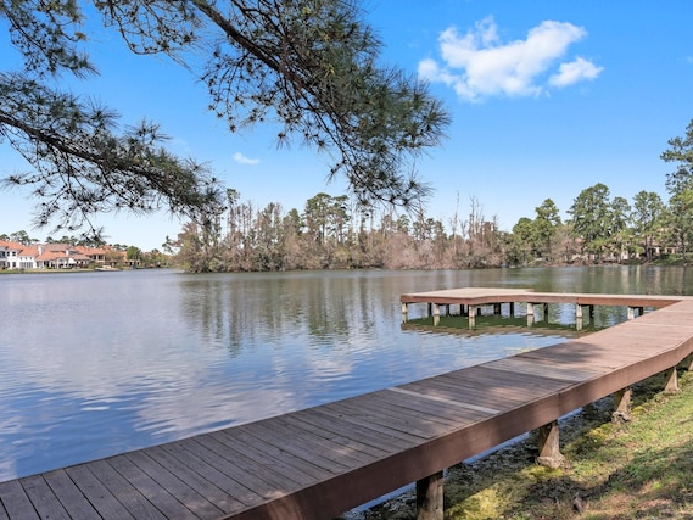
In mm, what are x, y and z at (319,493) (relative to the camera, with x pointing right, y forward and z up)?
(-151, 2868, -1323)

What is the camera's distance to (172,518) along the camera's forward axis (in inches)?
101

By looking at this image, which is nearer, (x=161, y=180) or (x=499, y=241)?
(x=161, y=180)

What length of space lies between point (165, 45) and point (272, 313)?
1601 cm

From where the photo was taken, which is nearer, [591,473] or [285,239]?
[591,473]

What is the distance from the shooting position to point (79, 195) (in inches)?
182

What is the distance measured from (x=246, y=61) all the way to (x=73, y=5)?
1.30m

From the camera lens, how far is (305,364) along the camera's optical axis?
1063 cm

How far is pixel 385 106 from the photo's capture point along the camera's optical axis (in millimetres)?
3535

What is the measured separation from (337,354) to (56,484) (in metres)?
8.63

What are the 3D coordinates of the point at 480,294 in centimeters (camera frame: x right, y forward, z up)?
(457, 1723, -116)

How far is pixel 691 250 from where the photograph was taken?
2518 inches

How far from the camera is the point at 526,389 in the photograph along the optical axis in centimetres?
481

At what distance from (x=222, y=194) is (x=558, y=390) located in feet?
11.8

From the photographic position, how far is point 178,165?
14.3ft

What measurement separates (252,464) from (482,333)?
12.2 meters

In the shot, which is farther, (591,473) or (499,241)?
(499,241)

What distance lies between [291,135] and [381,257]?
64.0 m

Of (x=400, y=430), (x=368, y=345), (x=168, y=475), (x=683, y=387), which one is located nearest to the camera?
(x=168, y=475)

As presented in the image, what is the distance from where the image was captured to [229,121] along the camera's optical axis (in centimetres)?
425

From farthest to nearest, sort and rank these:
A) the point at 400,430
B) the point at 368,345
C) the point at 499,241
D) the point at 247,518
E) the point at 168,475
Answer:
the point at 499,241 → the point at 368,345 → the point at 400,430 → the point at 168,475 → the point at 247,518

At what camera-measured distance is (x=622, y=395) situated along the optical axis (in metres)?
5.97

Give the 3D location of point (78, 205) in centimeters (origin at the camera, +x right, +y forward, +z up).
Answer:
(-244, 465, 50)
